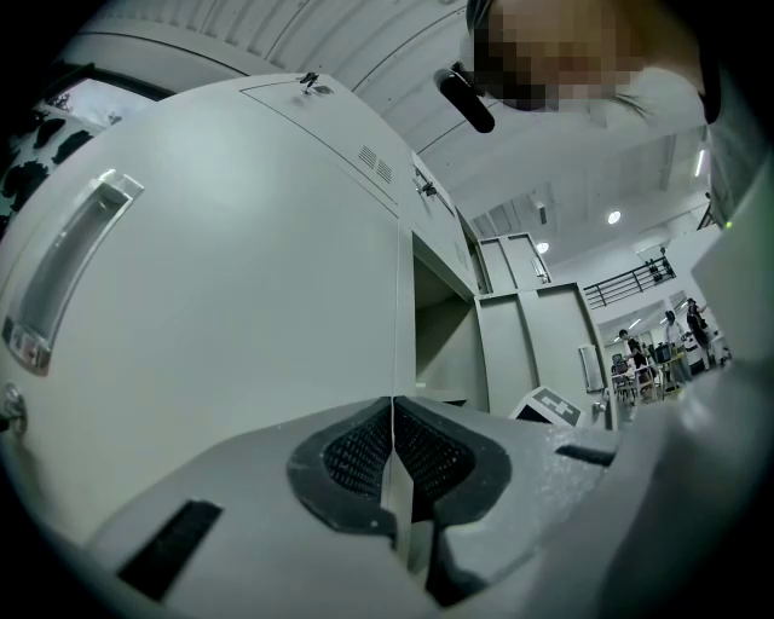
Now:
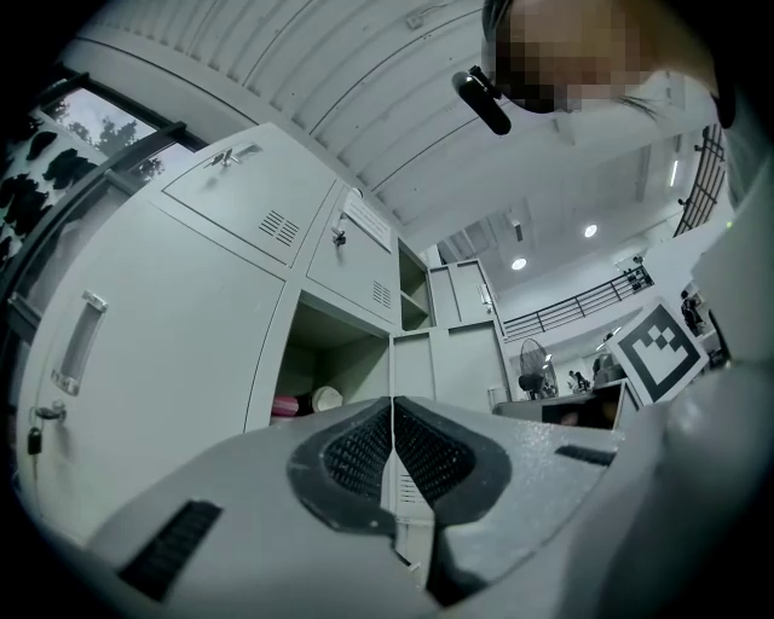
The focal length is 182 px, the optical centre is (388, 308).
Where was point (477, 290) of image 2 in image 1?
[530, 263]
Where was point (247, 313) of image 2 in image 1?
[373, 242]
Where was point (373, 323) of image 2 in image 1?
[463, 282]
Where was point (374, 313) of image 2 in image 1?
[460, 273]
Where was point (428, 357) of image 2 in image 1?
[518, 317]
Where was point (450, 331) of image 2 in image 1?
[538, 293]
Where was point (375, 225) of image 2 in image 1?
[438, 188]
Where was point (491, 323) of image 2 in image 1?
[574, 285]
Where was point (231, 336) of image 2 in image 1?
[362, 267]
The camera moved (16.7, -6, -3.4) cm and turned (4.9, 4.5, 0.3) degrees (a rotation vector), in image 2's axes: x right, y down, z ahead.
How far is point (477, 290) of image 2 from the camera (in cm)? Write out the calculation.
Same point in image 1: (530, 263)
Lens distortion: too large to triangulate
Depth ≈ 75.2 cm
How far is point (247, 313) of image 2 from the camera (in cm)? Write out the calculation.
Same point in image 1: (373, 242)
Lens distortion: too large to triangulate
Depth ≈ 21.8 cm
